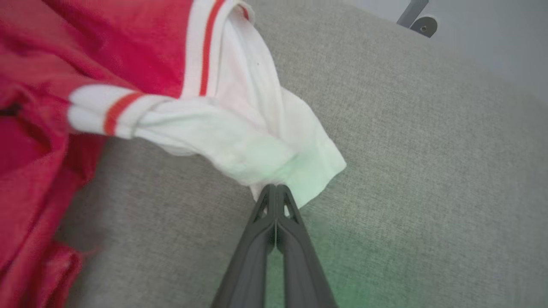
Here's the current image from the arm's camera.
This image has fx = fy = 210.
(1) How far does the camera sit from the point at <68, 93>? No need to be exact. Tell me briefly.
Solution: Somewhere near 3 in.
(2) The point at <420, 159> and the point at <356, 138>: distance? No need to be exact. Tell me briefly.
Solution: About 2 in, straight-line.
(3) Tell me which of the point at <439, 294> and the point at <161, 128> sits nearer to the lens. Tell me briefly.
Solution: The nearer one is the point at <161, 128>.
